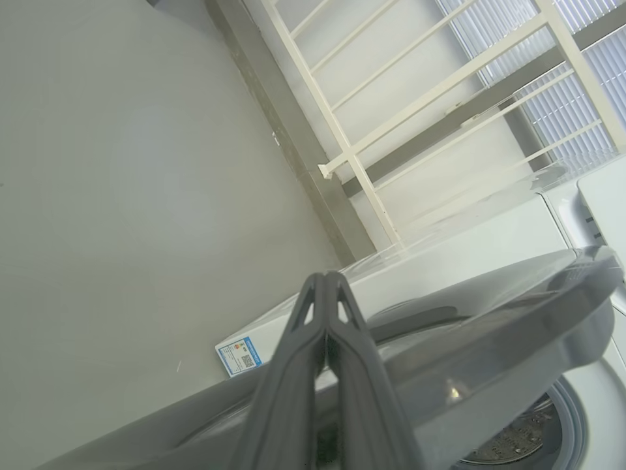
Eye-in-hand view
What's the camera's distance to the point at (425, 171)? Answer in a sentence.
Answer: From the look of it, the point at (425, 171) is 47 inches from the camera.
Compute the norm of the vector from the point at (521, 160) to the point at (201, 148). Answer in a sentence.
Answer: Taking depth into account, the point at (521, 160) and the point at (201, 148) are 40 inches apart.
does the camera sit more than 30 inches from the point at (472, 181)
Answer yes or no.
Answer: Yes
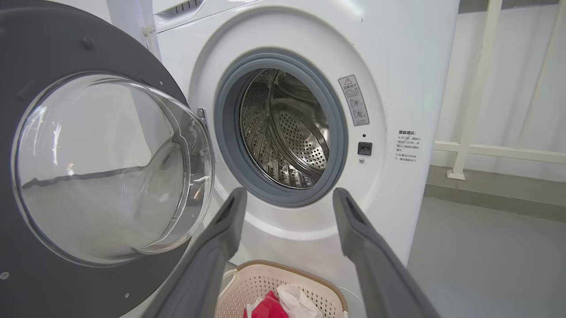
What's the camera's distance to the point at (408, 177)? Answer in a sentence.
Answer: From the look of it, the point at (408, 177) is 13 inches from the camera.
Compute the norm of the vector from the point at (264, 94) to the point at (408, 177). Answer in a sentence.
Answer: Taking depth into account, the point at (264, 94) and the point at (408, 177) are 24 inches apart.
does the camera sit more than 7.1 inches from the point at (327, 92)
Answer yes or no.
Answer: Yes
